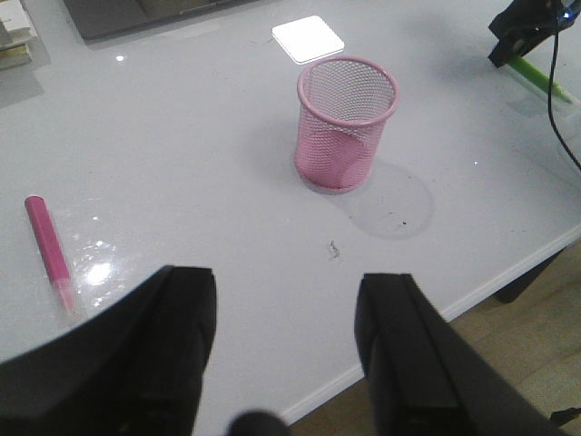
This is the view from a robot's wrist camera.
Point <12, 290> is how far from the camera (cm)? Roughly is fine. 37 centimetres.
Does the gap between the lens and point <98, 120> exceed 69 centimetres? No.
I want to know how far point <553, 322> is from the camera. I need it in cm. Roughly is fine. 117 centimetres.
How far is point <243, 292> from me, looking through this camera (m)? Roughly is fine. 0.38 metres.
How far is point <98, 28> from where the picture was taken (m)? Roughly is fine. 0.56 metres.
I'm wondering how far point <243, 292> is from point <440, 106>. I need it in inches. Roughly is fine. 13 inches.
